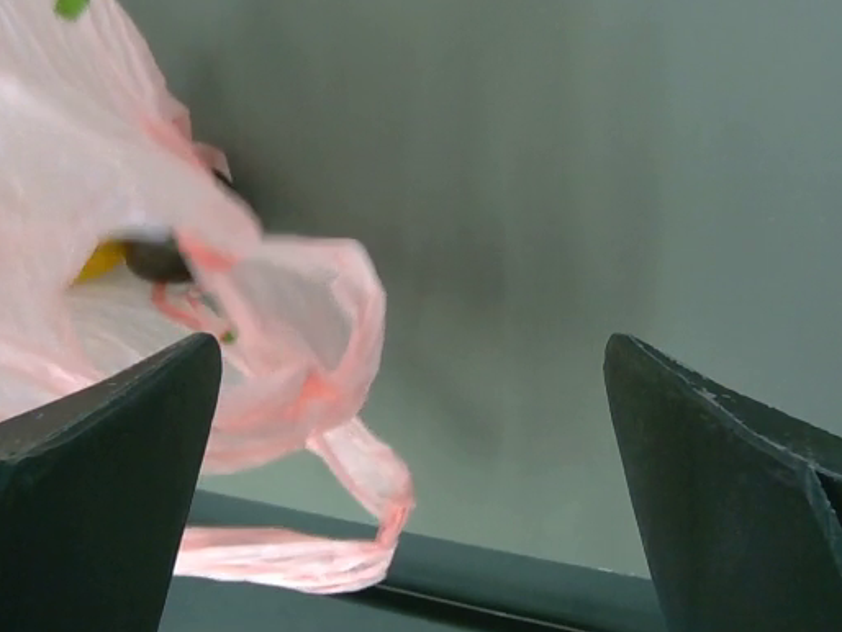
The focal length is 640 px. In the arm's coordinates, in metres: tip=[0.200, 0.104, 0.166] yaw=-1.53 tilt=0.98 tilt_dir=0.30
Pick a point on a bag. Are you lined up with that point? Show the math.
Bag: at (46, 136)
Where the gripper would land if lowered vertically: (531, 318)
Gap right in the picture ~ -0.126 m
Gap up in the picture ~ 0.061 m
Picture right, in the arm's axes = (cos(yaw), sin(yaw)) = (cos(-1.53), sin(-1.53)) = (0.041, -0.999)
Picture up, in the arm's axes = (-sin(yaw), cos(yaw)) = (0.999, 0.041)
Move = gap right * picture right + gap up * picture up = -0.126 * (0.041, -0.999) + 0.061 * (0.999, 0.041) = (0.056, 0.128) m
New position = tip + move = (0.200, 0.104) + (0.056, 0.128) = (0.256, 0.232) m
Length of the move = sqrt(0.056**2 + 0.128**2) = 0.140 m
Lined up (within 0.02 m)? 0.140 >= 0.02, so no
